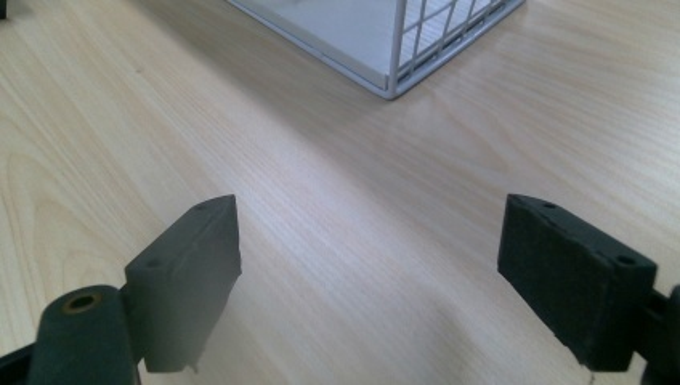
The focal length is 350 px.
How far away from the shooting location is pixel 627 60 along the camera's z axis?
20.9cm

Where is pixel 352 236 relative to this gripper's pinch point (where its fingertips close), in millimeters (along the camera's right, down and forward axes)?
(-3, 13, 37)

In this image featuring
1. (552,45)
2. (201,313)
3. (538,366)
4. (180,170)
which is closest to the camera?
(201,313)

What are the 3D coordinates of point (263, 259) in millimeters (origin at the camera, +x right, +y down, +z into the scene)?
(-31, 28, 145)

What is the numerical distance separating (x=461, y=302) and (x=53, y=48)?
299 mm

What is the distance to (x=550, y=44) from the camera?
22.1 centimetres

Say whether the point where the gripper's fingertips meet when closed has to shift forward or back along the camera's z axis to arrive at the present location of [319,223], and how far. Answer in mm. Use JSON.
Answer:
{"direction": "forward", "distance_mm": 41}

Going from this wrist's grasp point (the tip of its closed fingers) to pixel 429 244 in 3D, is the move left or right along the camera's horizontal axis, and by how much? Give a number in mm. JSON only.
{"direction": "right", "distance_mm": 29}

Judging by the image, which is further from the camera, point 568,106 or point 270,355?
point 568,106

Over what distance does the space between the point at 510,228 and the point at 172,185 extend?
0.484ft

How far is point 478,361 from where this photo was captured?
121 mm

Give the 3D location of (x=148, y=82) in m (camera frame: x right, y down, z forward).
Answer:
(-0.117, -0.067, 0.213)

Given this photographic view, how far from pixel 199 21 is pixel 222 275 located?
0.750 feet

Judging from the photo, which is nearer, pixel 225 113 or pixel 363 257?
pixel 363 257

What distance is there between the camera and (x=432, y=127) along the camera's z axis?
0.601 feet

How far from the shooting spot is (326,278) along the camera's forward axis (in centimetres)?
14.0

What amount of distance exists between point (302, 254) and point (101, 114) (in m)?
0.149

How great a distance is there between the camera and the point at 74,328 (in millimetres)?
54

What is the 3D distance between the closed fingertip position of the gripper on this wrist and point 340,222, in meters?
0.043

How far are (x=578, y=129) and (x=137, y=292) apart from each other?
205mm

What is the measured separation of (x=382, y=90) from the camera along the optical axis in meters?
0.192

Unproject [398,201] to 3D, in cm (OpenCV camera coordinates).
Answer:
(2.7, 0.4, 15.9)

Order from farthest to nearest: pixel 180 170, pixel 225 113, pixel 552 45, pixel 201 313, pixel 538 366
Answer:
pixel 552 45
pixel 225 113
pixel 180 170
pixel 538 366
pixel 201 313

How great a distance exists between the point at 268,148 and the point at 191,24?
0.138 meters

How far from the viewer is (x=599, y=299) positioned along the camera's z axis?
6.7cm

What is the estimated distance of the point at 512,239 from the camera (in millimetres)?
94

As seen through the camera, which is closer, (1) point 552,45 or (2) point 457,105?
(2) point 457,105
